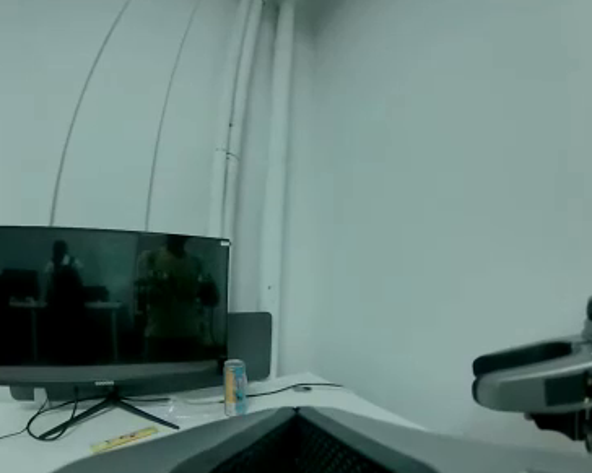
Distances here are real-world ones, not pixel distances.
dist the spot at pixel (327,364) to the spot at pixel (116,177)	1.012 metres
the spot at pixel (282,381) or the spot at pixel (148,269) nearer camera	the spot at pixel (148,269)
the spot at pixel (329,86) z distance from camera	1.125 metres
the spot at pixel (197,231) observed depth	0.807 metres
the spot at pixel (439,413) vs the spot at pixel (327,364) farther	the spot at pixel (327,364)
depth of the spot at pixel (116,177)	0.679 metres
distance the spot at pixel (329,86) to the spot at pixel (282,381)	1.294 metres
